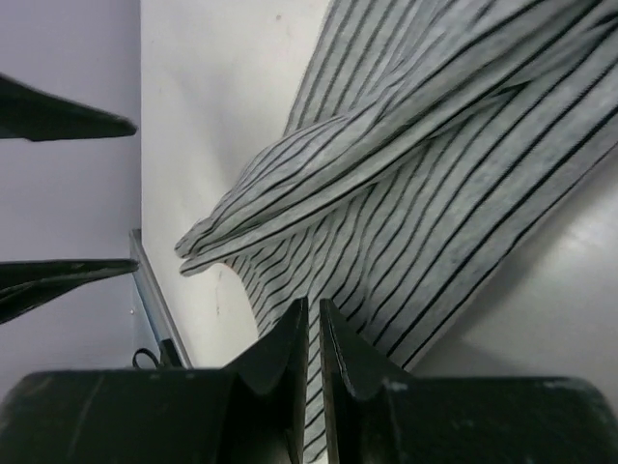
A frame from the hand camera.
Prompt: Which is further off, the spot at pixel 196,19 or the spot at pixel 293,347?
Response: the spot at pixel 196,19

Prompt: depth of the spot at pixel 603,217
No need to be exact.
Response: 85 mm

Prompt: Can you measure the spot at pixel 293,347 to the spot at pixel 196,19? No need to be exact.
Response: 260 mm

Prompt: I want to know how far the spot at pixel 603,217 is from the spot at pixel 374,57. No need to be exact.
Response: 88 mm

Prompt: How far is the spot at pixel 374,57 from where the picture was taken? No need to be exact.
Response: 133 mm

Prompt: Tell me the distance from the viewpoint to the spot at pixel 405,118. No need to be exact.
Response: 114 mm

